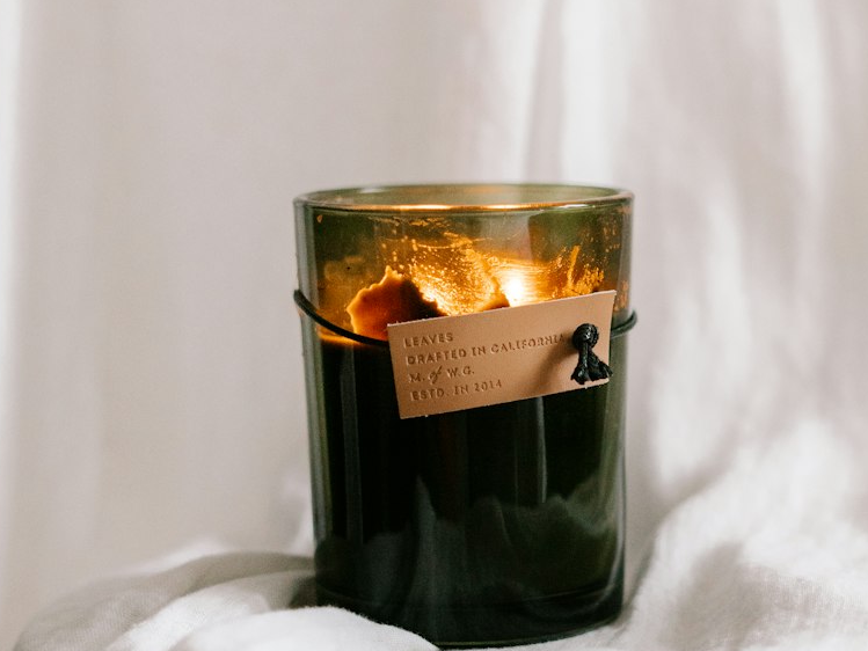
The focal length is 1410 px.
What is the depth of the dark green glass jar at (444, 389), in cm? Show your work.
Endpoints: (464, 185), (464, 648)
Real span ≈ 17.2 cm
Span in pixels = 648 - 185 = 463 px
Depth = focal length · real span / span in pixels = 1410 · 17.2 / 463 = 52.4 cm
